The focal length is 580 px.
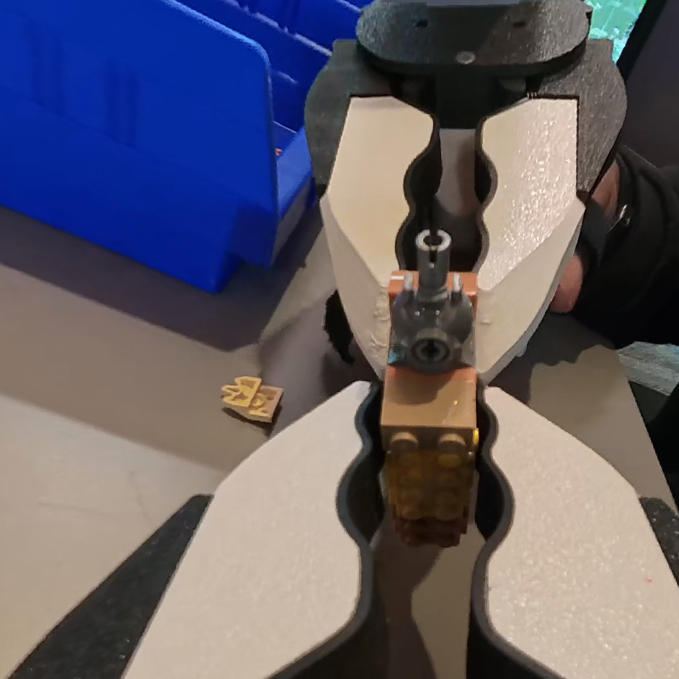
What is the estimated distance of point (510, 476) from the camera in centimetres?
9.1

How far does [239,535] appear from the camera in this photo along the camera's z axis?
84 millimetres

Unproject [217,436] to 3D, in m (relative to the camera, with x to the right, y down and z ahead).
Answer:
(-0.041, 0.037, 0.208)

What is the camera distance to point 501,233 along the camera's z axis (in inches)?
5.79

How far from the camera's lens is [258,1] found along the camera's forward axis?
0.381m

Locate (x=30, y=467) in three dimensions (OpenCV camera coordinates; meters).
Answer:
(-0.088, 0.041, 0.181)

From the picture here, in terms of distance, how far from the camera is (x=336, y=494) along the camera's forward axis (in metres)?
0.091

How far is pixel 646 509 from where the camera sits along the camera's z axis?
3.18 inches

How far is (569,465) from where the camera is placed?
0.304 ft

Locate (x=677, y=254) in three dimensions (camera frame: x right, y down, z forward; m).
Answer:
(0.195, -0.045, 0.320)

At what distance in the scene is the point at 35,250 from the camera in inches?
9.97

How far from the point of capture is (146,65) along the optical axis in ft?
0.678
